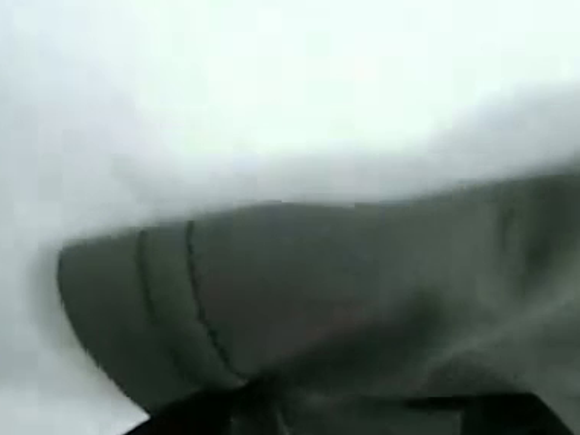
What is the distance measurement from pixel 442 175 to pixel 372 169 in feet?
0.04

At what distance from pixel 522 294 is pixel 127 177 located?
0.07m

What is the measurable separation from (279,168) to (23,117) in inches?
1.30

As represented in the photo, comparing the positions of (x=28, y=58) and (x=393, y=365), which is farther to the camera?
(x=393, y=365)

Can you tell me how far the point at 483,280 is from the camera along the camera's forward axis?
11.7 cm

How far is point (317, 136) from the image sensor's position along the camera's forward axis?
9.4 cm

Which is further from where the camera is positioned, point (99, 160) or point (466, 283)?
point (466, 283)

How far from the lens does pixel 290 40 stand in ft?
0.28

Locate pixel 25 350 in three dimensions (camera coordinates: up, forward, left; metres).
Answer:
(-0.021, 0.105, 0.041)

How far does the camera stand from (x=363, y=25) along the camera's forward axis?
0.287 ft

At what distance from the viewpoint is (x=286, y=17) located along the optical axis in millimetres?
84

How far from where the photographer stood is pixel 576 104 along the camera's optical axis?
0.10 m

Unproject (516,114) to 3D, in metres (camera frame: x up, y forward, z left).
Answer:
(0.014, 0.097, -0.031)

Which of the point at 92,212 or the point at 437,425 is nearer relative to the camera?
the point at 92,212

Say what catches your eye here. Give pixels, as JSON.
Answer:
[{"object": "bunched hem", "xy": [404, 304]}]

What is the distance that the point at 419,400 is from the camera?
12.6 cm

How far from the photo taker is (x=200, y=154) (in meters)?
0.09

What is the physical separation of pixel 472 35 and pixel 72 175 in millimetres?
54
